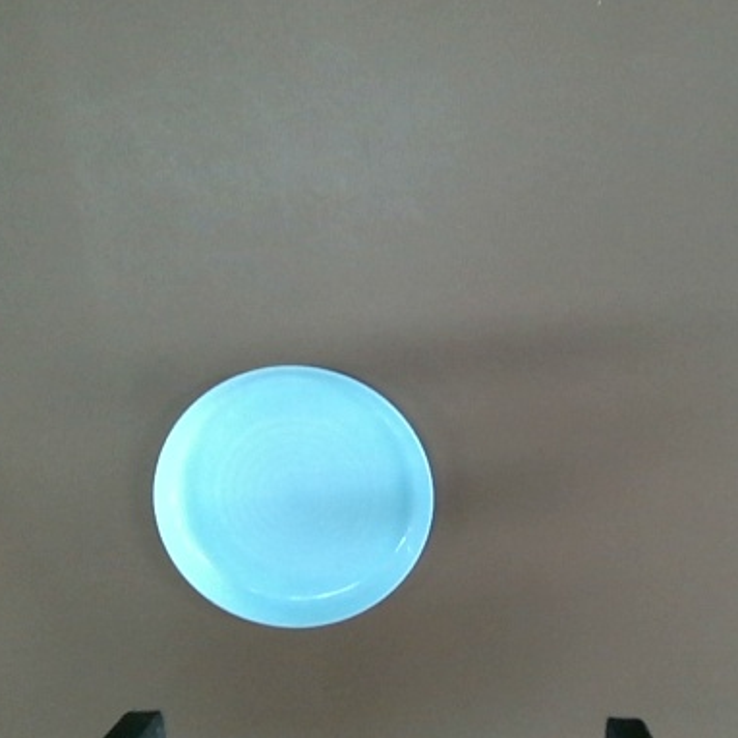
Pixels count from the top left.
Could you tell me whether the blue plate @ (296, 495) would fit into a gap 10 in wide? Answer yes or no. Yes.
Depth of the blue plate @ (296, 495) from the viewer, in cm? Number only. 51.4
